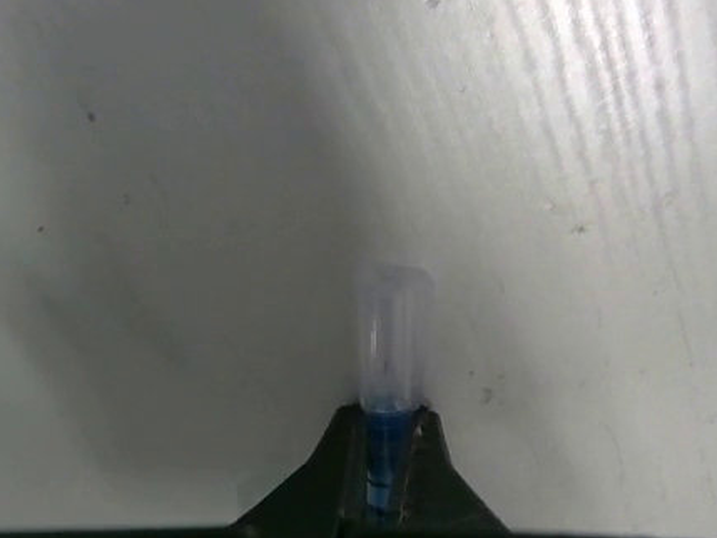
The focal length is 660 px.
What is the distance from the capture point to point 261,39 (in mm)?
108

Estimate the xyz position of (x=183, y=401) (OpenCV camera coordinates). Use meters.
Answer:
(-0.038, 0.029, 0.143)

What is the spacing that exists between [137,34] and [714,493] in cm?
16.0

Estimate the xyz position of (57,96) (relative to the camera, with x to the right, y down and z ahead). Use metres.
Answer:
(-0.049, -0.028, 0.113)

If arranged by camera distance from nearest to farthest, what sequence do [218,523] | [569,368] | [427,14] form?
[218,523] < [427,14] < [569,368]

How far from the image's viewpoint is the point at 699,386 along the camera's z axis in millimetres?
137

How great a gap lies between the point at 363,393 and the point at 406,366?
0.01 metres

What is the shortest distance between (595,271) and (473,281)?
2.4 cm

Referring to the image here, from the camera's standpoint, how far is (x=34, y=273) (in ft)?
0.42

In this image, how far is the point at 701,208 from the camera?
0.387ft

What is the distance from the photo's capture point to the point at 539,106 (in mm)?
111

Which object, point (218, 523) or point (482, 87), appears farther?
point (482, 87)

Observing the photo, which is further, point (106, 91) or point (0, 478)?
point (0, 478)

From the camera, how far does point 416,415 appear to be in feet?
0.45

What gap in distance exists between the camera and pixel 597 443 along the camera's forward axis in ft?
0.48

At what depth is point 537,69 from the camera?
0.354ft

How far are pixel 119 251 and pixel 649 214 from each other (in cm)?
9.9

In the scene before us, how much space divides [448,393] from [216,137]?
7.0cm

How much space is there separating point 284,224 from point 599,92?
5.9cm

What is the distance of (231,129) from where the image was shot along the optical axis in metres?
0.12

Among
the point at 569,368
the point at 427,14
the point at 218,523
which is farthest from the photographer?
the point at 569,368

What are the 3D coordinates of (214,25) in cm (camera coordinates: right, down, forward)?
(-2.2, -3.7, 10.7)

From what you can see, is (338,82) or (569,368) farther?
(569,368)
